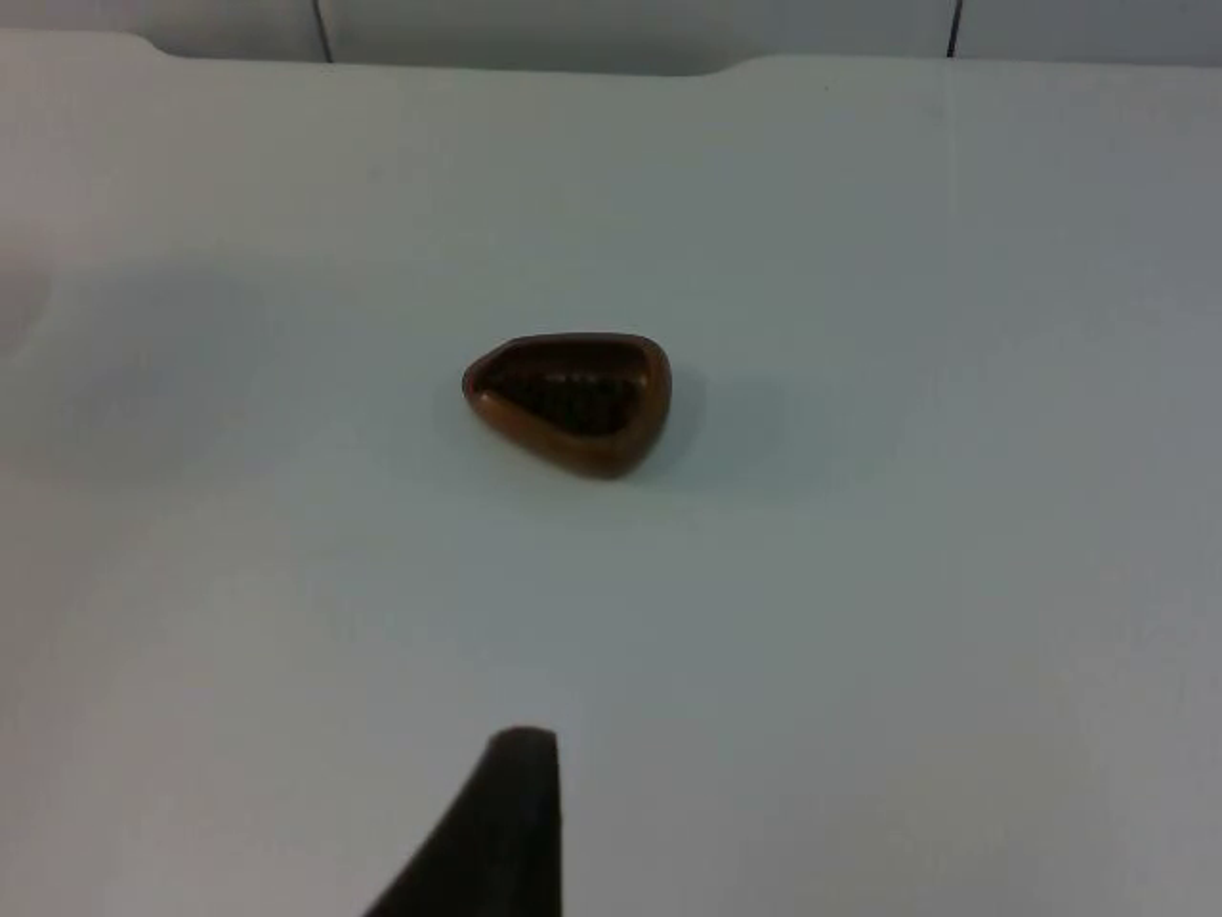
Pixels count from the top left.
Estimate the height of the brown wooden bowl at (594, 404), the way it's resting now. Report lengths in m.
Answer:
about 0.024 m
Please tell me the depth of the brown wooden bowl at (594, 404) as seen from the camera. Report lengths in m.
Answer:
about 0.526 m
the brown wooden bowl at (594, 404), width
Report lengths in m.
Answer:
about 0.088 m
